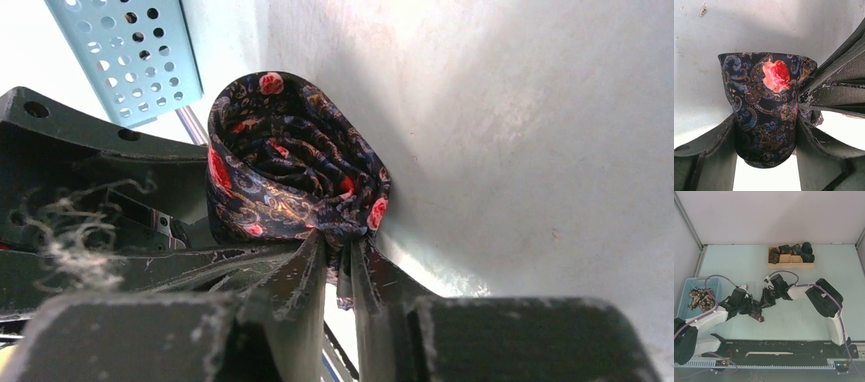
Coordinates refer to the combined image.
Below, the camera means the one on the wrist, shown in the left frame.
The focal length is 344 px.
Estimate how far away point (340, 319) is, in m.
0.258
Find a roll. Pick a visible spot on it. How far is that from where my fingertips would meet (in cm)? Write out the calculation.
Where the fingertips would meet: pixel (337, 233), depth ≈ 14.9 cm
Roll: pixel (294, 163), depth ≈ 13.7 cm
Ahead = object depth - fingertip depth = 13.7 - 14.9 = -1.2 cm
Right of the fingertips ≈ -1.7 cm
Down from the fingertips ≈ -2.9 cm
Distance = √(ahead² + right² + down²) = √((-1.2)² + (-1.7)² + (-2.9)²) = 3.6 cm
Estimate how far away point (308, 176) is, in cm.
13.4
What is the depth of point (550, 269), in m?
0.086
